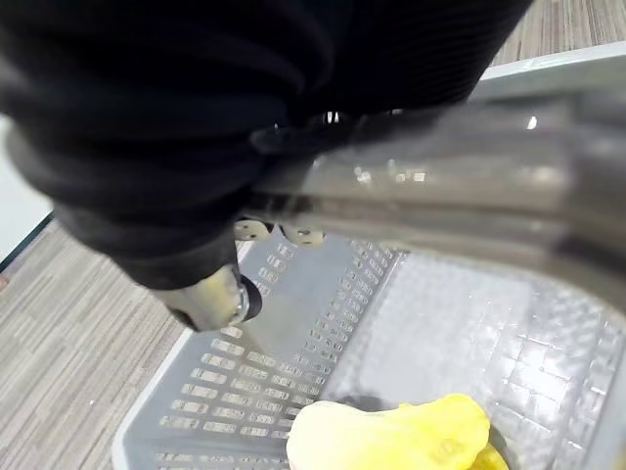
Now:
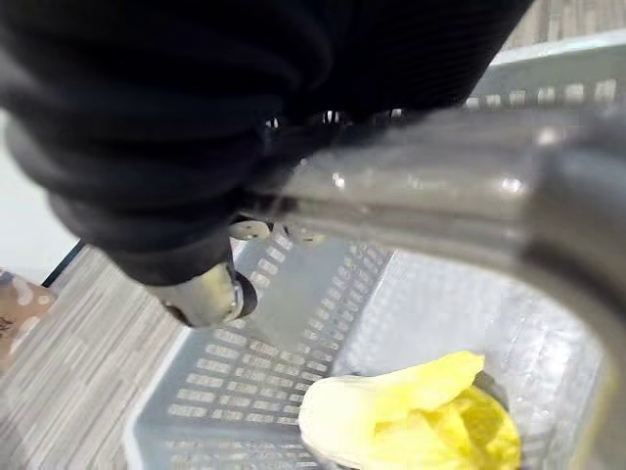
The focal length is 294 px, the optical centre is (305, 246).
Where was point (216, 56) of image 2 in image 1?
on the gripper
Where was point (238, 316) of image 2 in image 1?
on the gripper
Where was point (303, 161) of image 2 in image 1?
moved
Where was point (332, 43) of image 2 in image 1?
on the gripper
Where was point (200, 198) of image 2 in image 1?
on the gripper
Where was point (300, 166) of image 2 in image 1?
moved
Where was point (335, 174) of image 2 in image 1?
moved
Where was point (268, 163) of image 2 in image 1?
on the gripper
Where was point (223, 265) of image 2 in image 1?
on the gripper
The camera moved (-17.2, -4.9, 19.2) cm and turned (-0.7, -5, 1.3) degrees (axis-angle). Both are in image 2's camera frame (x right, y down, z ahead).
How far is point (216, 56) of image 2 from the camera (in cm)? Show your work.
Match in image 1: it moves with the camera, so can't triangulate
Estimated depth ≈ 4.7 cm
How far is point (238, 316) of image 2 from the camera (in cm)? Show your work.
Match in image 1: it moves with the camera, so can't triangulate
Estimated depth ≈ 10.5 cm
